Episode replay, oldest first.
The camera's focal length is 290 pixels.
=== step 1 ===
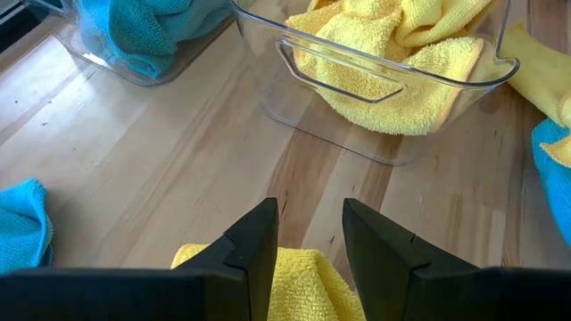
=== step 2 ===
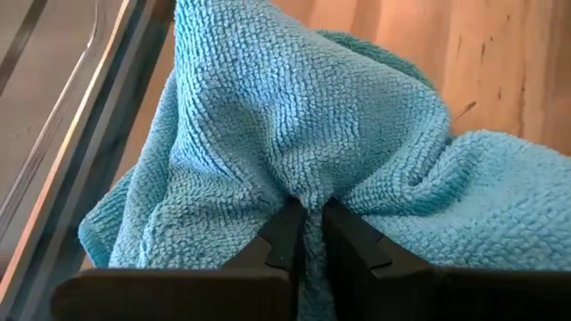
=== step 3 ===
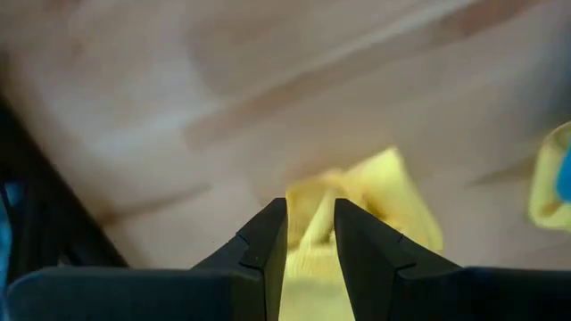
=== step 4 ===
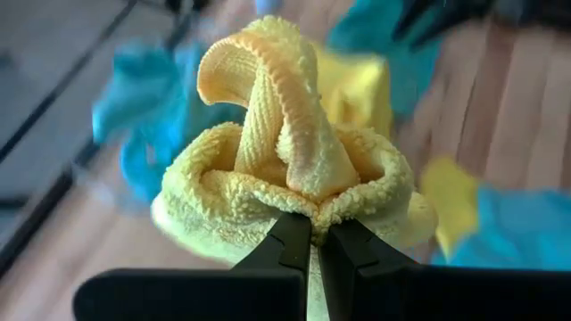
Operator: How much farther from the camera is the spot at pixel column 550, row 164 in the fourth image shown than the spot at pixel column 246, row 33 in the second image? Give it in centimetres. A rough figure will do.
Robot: 28 centimeters.
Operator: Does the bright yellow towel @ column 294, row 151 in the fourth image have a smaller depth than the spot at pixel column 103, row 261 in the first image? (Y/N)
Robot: Y.
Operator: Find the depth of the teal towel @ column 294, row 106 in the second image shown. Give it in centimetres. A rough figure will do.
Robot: About 9 centimeters.
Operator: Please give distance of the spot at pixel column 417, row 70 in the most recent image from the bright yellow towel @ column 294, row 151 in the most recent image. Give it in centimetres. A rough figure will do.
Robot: About 43 centimeters.
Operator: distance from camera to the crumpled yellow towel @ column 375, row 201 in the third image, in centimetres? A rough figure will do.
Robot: About 16 centimeters.
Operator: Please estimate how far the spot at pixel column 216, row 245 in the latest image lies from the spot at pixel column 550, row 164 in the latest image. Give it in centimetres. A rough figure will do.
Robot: About 46 centimeters.
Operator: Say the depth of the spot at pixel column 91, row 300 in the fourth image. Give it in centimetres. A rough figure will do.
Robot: About 3 centimeters.
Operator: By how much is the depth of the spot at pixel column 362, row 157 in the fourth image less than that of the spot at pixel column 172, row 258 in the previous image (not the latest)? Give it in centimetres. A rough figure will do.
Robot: 9 centimeters.
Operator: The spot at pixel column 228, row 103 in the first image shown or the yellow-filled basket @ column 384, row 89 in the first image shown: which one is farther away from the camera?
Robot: The spot at pixel column 228, row 103 in the first image shown.
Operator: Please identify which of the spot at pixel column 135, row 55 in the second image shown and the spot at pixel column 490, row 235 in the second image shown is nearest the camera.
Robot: The spot at pixel column 490, row 235 in the second image shown.
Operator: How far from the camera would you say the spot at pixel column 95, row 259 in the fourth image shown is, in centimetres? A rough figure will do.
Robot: About 39 centimeters.
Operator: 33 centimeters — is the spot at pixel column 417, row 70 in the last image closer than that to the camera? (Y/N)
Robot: N.
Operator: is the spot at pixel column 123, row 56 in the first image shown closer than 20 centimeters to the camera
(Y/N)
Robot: N.
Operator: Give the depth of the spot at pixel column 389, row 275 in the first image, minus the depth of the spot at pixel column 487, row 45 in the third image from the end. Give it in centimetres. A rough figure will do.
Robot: -9 centimeters.
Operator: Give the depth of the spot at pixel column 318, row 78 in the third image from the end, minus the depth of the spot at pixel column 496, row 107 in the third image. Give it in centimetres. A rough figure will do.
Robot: -6 centimeters.
